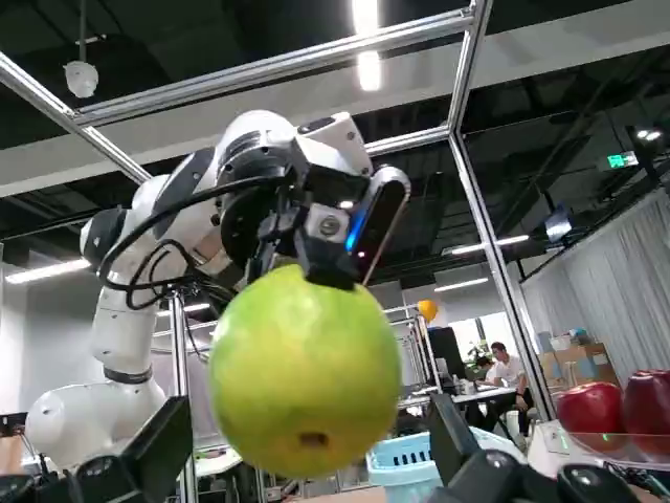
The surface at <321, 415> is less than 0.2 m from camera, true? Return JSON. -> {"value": true}
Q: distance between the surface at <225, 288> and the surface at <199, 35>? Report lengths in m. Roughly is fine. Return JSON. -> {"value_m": 2.63}
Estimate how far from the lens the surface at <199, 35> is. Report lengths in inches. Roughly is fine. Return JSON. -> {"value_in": 100}
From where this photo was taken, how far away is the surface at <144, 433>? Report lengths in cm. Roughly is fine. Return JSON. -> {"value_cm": 11}
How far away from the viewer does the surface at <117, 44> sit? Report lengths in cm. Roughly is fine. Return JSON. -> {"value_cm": 253}
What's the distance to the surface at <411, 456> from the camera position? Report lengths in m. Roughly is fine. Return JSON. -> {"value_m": 0.80}
